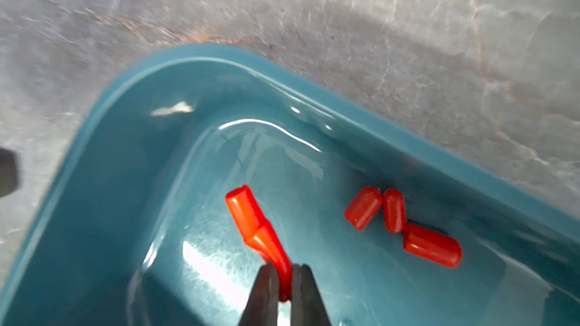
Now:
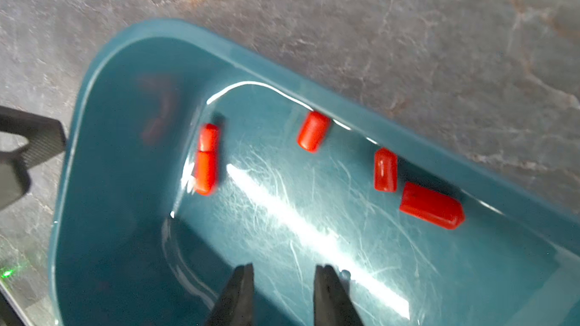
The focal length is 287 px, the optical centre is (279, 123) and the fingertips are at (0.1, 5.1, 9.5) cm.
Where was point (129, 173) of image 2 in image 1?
[111, 218]
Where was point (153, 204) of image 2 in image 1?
[122, 257]
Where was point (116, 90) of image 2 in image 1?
[125, 117]
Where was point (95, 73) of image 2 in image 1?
[114, 95]
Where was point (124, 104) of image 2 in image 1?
[128, 132]
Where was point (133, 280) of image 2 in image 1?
out of view
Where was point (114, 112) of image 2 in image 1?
[115, 141]
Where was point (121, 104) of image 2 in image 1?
[124, 132]
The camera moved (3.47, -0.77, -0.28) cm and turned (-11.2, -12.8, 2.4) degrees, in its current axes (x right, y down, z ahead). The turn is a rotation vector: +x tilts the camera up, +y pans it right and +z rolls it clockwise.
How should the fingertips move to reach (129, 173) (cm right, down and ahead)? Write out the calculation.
Match in image 1: (111, 218)
Lens distortion: small
With the camera's turn undone = (111, 218) rotated by (11.2, 12.8, -2.4) degrees = (196, 158)
Shift in x = 196 − 129 = 67 px
Pixels from centre = 196 − 279 = -83 px
Depth = (focal length × move right − pixels from centre × move ahead) / shift = (287 × 3.47 − (-83) × (-0.28)) / 67 = (995.89 − 23.24) / 67 = 972.65 / 67 = 14.5 cm
Right of the camera = (x − centre x) × depth / focal length = (129 − 279) × 14.5 / 287 = -7.6 cm
Down from the camera = (y − centre y) × depth / focal length = (173 − 123) × 14.5 / 287 = 2.5 cm
Offset = (right, down, depth) − fingertips = (-7.6, 2.5, 14.5) − (0.1, 5.1, 9.5) = (-7.7, -2.6, 5.0) cm
Between the fingers? no
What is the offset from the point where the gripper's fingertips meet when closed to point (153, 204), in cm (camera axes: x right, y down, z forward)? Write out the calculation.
Match in image 1: (122, 257)
Lens distortion: small
With the camera's turn undone = (122, 257) rotated by (11.2, 12.8, -2.4) degrees = (208, 190)
Shift in x = 208 − 153 = 55 px
Pixels from centre = 208 − 279 = -71 px
Depth = (focal length × move right − pixels from centre × move ahead) / shift = (287 × 3.47 − (-71) × (-0.28)) / 55 = (995.89 − 19.88) / 55 = 976.01 / 55 = 17.7 cm
Right of the camera ≈ -7.8 cm
Down from the camera ≈ 4.7 cm
Offset = (right, down, depth) − fingertips = (-7.8, 4.7, 17.7) − (0.1, 5.1, 9.5) = (-7.9, -0.4, 8.2) cm
Between the fingers? no
